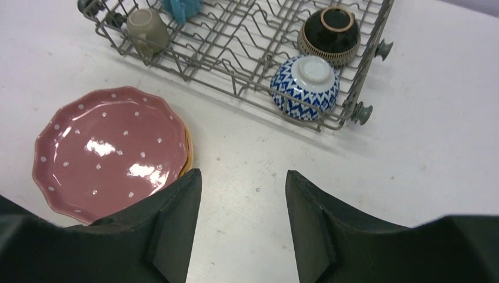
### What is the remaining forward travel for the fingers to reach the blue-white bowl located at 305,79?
23.1 centimeters

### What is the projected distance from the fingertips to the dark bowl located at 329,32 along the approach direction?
32.1 centimeters

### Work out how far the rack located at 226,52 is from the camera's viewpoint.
48.2 centimeters

